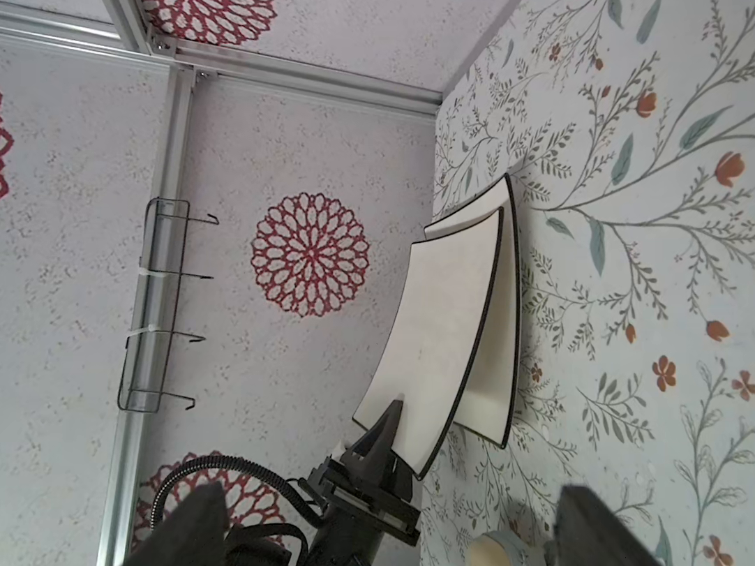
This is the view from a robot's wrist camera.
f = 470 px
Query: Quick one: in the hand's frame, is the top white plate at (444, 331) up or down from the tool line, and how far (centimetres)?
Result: down by 18.0cm
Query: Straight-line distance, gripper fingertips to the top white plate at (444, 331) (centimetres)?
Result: 35.6cm
